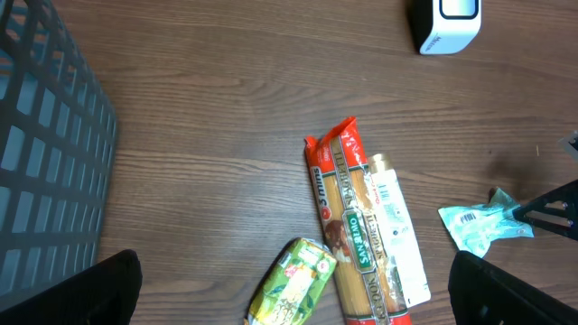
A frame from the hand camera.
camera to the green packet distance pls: 35.3 cm
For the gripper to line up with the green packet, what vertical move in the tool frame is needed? down: 22.8 cm
